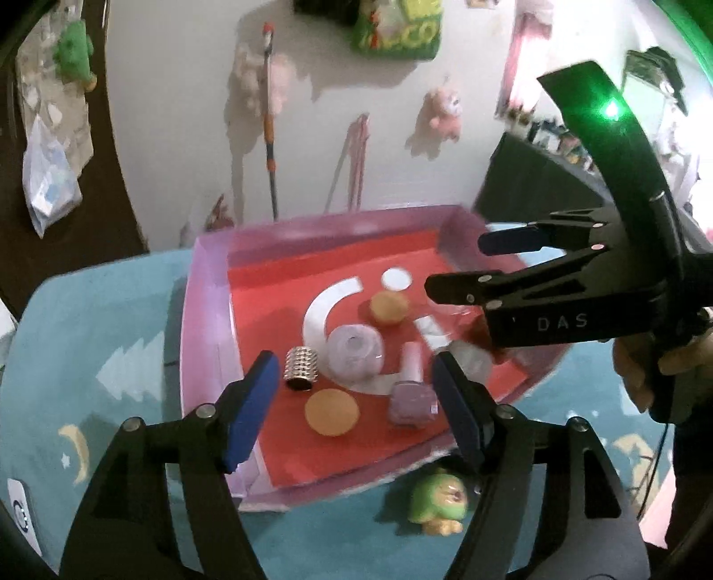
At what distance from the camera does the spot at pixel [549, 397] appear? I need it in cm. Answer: ~21.4 centimetres
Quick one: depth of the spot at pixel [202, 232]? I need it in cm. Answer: ~113.1 centimetres
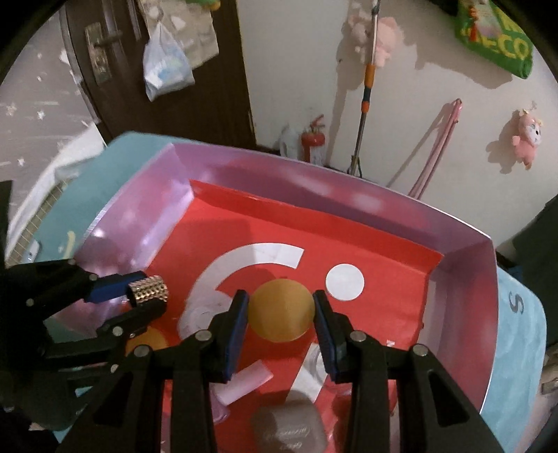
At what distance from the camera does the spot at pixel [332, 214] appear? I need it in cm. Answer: ~17.0 centimetres
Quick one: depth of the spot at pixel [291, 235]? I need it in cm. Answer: ~19.3 centimetres
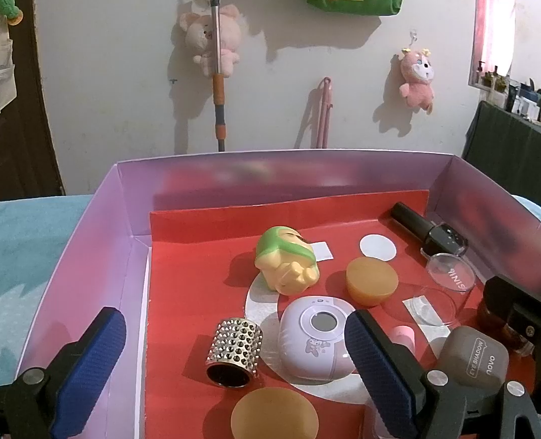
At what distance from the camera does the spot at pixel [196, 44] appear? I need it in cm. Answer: ~83.4 centimetres
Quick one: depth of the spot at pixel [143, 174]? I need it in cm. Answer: ~21.3 centimetres
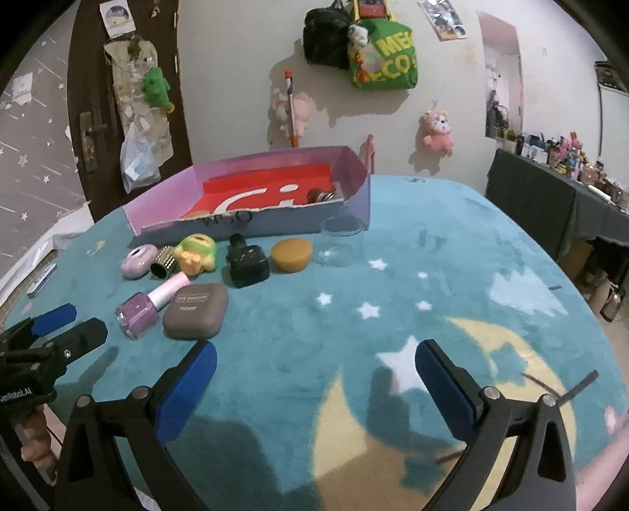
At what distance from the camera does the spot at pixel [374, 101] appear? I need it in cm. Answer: ~97.1 centimetres
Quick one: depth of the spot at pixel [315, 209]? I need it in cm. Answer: ~23.9 centimetres
